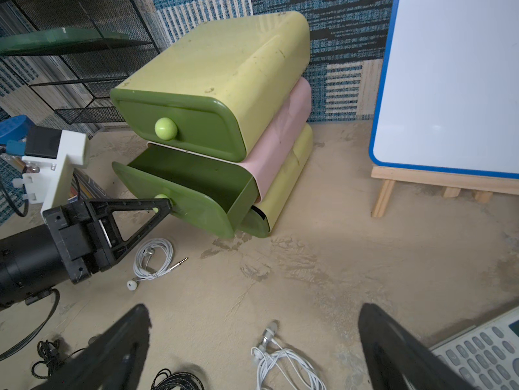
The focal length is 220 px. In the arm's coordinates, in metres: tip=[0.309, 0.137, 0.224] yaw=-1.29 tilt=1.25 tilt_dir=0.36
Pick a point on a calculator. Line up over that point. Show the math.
Calculator: pixel (514, 350)
Going straight down, the gripper lands at: (294, 383)
Error right in the image ≈ 0.217 m
Error up in the image ≈ 0.021 m
Image right, in the arm's axes = (cos(yaw), sin(yaw)) = (cos(-1.29), sin(-1.29)) = (0.277, -0.961)
Image up, in the arm's axes = (-sin(yaw), cos(yaw)) = (0.961, 0.277)
Move = error right * image right + error up * image up = 0.217 * (0.277, -0.961) + 0.021 * (0.961, 0.277) = (0.080, -0.203) m
New position = tip + move = (0.309, 0.137) + (0.080, -0.203) = (0.389, -0.066) m
Distance to move = sqrt(0.080^2 + (-0.203)^2) = 0.218 m
Already lined up (within 0.02 m)? 0.218 >= 0.02, so no
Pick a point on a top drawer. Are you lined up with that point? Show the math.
Top drawer: pixel (183, 115)
Going straight down, the gripper lands at: (294, 383)
Error right in the image ≈ -0.080 m
Error up in the image ≈ 0.188 m
Image right, in the arm's axes = (cos(yaw), sin(yaw)) = (cos(-1.29), sin(-1.29)) = (0.277, -0.961)
Image up, in the arm's axes = (-sin(yaw), cos(yaw)) = (0.961, 0.277)
Move = error right * image right + error up * image up = -0.080 * (0.277, -0.961) + 0.188 * (0.961, 0.277) = (0.159, 0.129) m
New position = tip + move = (0.309, 0.137) + (0.159, 0.129) = (0.468, 0.266) m
Distance to move = sqrt(0.159^2 + 0.129^2) = 0.205 m
Lined up (within 0.02 m)? 0.205 >= 0.02, so no
